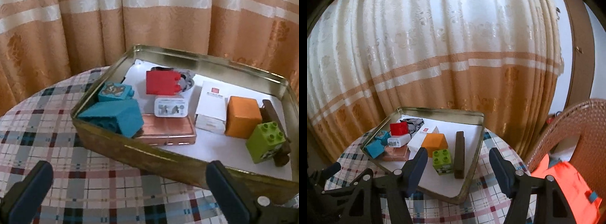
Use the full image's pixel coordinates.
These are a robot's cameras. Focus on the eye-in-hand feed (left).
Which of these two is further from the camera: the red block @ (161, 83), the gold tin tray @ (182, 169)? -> the red block
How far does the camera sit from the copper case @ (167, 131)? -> 8.3in
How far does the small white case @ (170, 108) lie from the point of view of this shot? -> 8.2in
